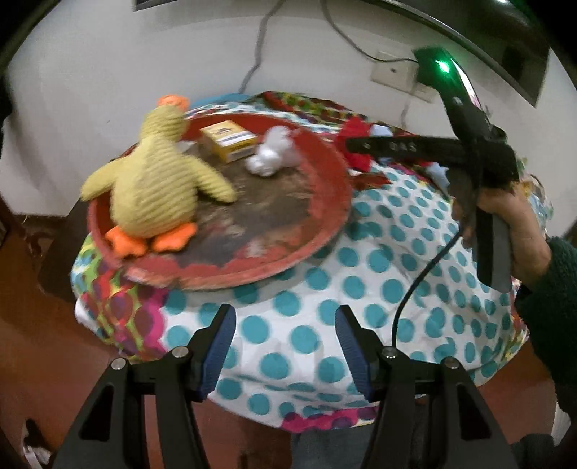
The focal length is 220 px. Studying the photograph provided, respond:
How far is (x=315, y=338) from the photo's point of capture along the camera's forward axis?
170 millimetres

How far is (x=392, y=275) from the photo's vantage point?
0.206m

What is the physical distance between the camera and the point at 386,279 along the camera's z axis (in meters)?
0.202

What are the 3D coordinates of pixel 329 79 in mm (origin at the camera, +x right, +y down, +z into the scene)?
(100, -375, 380)

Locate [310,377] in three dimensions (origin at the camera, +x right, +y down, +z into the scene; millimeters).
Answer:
(20, 102, 153)

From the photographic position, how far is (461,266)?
0.228 m

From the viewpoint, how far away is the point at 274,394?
188 mm

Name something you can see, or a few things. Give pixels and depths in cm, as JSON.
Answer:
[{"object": "red tray", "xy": [325, 231], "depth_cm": 18.7}]

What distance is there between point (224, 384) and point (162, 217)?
161mm

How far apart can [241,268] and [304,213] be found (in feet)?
0.324

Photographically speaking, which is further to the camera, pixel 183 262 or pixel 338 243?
pixel 338 243

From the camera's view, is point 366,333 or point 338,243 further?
point 338,243

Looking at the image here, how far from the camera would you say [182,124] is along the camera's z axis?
0.706 ft

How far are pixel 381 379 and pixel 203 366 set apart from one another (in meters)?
0.064

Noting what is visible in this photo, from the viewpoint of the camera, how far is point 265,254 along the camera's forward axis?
211mm

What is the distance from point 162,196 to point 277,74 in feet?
1.336

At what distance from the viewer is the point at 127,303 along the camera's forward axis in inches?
6.45
